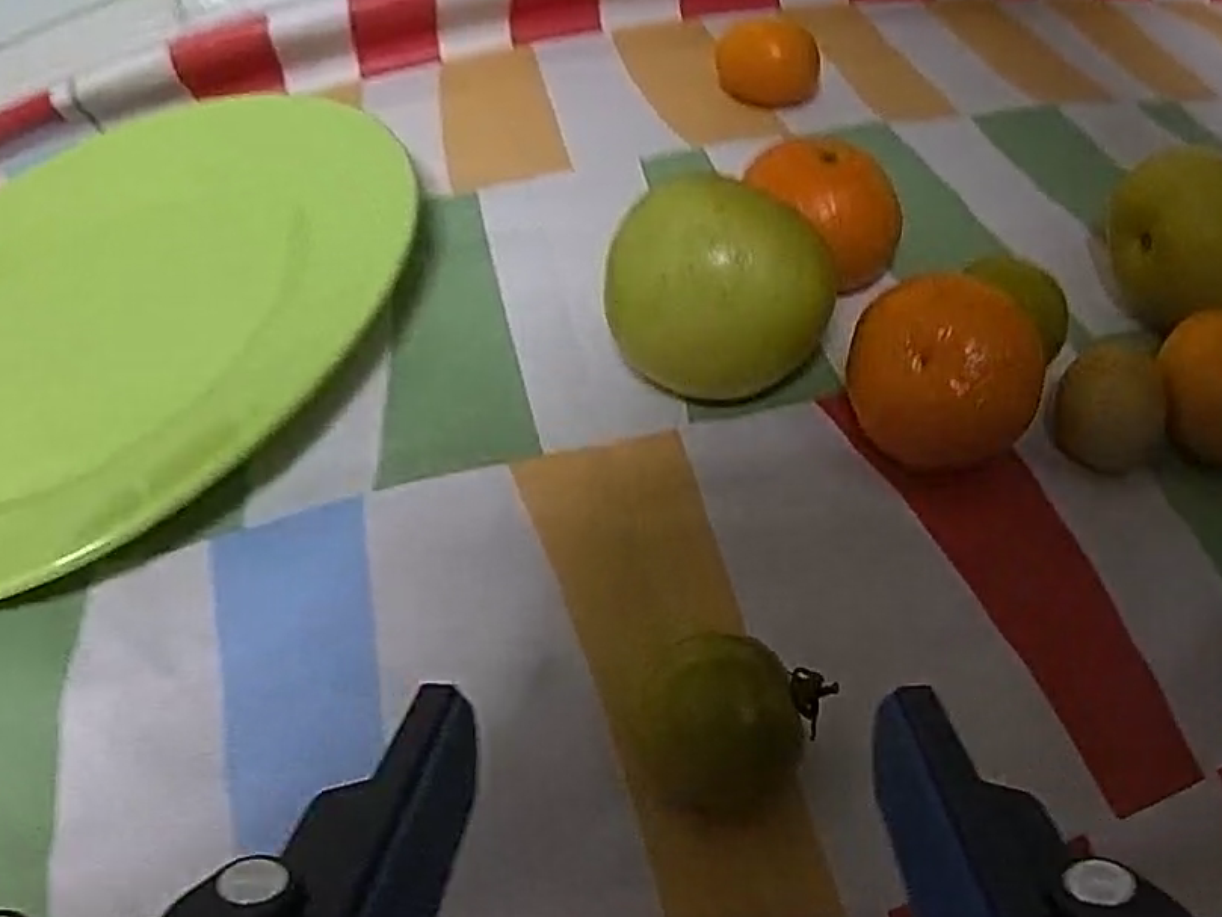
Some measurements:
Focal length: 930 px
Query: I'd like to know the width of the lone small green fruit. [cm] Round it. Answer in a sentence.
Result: The estimated width of the lone small green fruit is 3 centimeters.
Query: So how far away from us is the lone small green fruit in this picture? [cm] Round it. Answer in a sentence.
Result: The picture puts the lone small green fruit at a depth of 13 centimeters.
